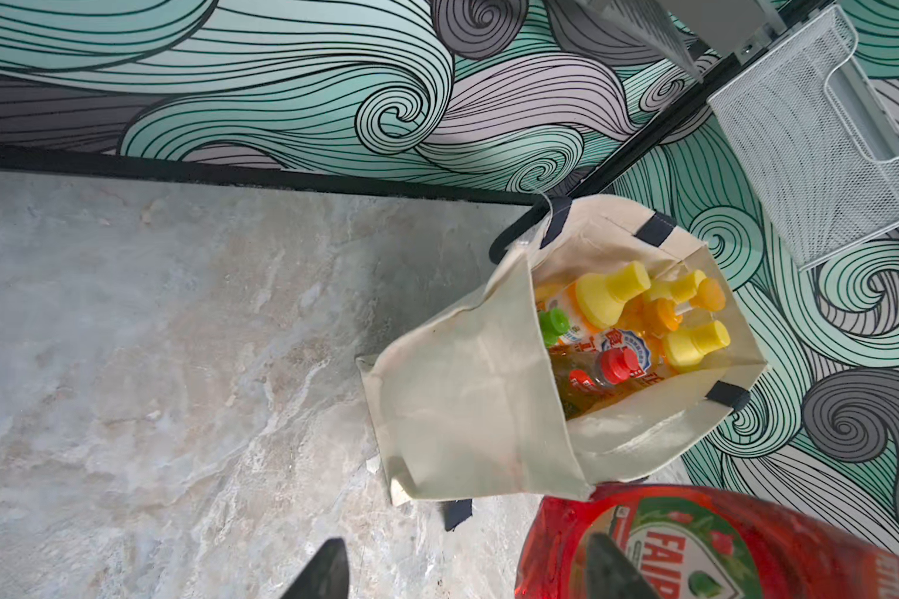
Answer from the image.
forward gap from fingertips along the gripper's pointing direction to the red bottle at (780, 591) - 26 mm.
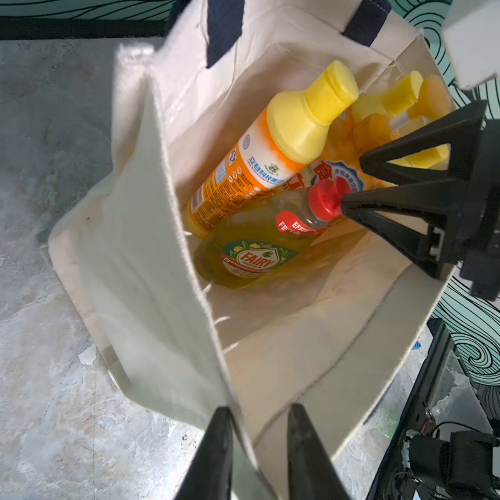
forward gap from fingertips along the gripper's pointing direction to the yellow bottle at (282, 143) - 165 mm.
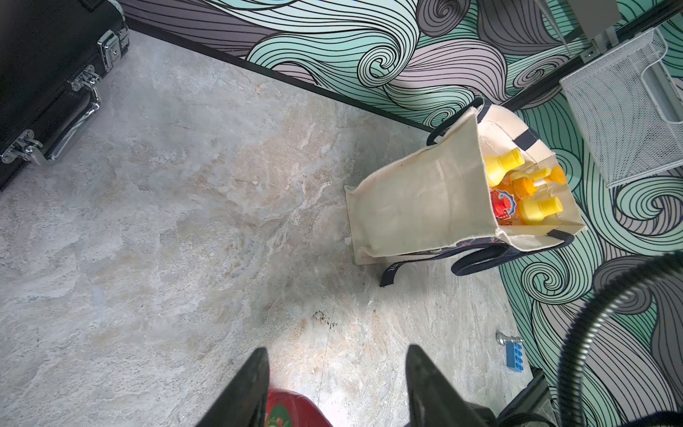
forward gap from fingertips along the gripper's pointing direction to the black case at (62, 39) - 239 mm.
